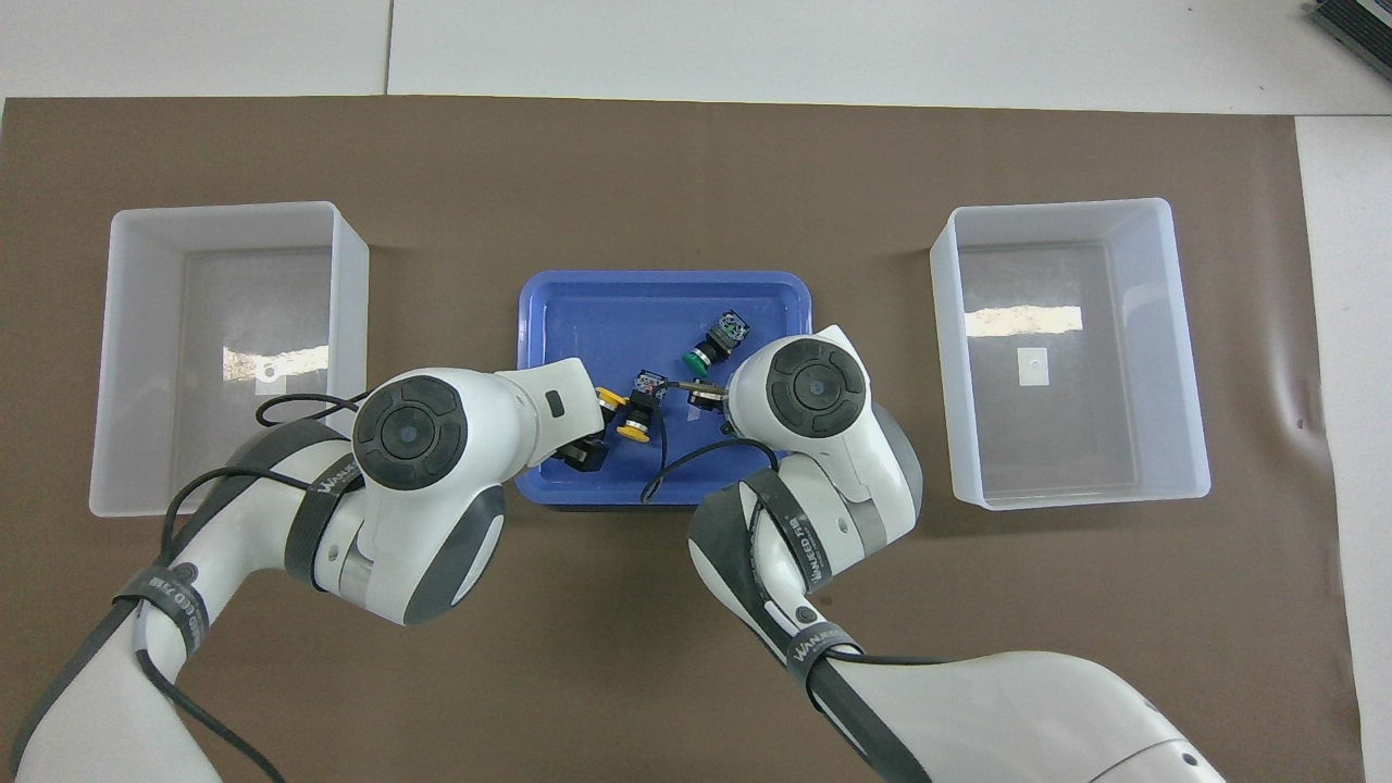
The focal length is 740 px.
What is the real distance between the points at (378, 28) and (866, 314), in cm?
71.0
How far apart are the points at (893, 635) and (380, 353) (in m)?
0.68
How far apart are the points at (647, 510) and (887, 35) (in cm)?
66.8
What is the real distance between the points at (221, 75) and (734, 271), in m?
0.69
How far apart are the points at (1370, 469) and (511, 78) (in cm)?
113.5
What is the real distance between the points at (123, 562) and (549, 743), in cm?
52.7
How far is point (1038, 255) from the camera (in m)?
0.90
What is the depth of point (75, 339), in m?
0.88
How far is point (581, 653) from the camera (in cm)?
84.4
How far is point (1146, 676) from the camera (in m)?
0.85
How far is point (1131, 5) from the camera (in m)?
0.96
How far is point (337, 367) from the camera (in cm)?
79.0
